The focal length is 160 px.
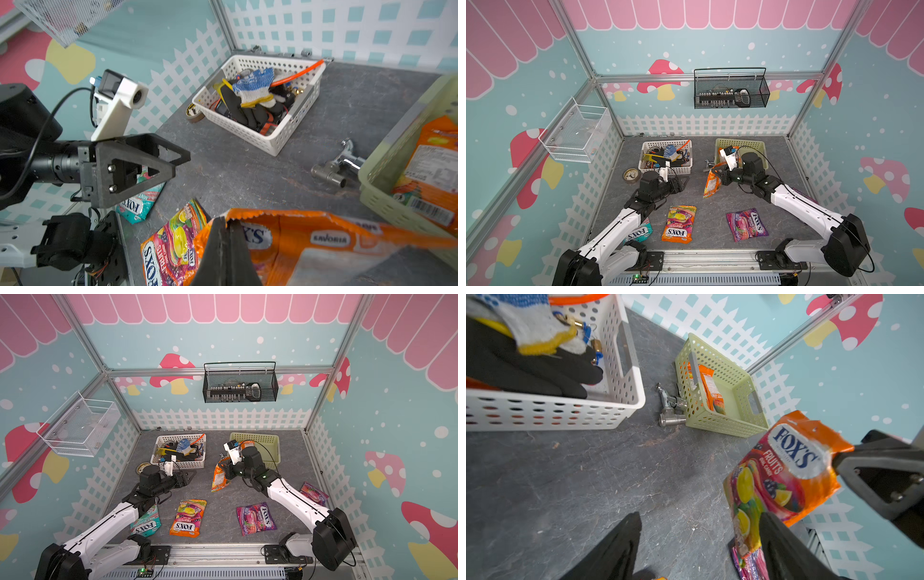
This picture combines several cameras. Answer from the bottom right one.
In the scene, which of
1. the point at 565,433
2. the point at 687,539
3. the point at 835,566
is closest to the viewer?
the point at 565,433

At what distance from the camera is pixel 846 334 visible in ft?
1.987

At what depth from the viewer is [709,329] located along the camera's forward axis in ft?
1.874

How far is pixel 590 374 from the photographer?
7.49 inches

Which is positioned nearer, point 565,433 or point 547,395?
point 547,395

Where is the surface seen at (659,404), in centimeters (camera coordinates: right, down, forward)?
(-8.1, -5.7, 34.7)

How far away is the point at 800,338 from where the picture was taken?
70.8 cm

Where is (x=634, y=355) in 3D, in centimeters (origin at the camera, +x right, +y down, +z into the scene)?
(-9.2, -10.7, 23.6)

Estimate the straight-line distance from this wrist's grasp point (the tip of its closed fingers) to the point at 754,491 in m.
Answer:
0.118

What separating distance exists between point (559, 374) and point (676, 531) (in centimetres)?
25.7

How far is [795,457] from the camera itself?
0.560 ft

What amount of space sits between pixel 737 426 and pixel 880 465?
11.52 inches

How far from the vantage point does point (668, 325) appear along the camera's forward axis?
517mm

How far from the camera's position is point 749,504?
0.631ft

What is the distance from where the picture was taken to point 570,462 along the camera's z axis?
20.6cm

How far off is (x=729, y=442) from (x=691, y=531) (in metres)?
0.259

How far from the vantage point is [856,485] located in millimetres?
150

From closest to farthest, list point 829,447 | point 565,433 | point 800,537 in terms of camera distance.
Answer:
1. point 829,447
2. point 565,433
3. point 800,537

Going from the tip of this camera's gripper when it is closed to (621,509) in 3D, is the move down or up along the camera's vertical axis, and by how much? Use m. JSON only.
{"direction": "down", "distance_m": 0.051}

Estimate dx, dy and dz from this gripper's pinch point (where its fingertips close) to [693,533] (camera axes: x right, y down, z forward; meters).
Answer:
(-0.008, 0.117, 0.188)

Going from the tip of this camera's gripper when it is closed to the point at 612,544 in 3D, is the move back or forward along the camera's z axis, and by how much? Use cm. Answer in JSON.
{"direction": "back", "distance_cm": 2.7}

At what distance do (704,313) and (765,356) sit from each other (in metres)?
0.419

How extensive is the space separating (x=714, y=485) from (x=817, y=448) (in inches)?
9.49

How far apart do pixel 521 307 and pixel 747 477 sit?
0.285 meters

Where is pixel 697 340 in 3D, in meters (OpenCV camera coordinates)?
(0.000, -0.215, 0.398)

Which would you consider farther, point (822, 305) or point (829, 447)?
point (822, 305)
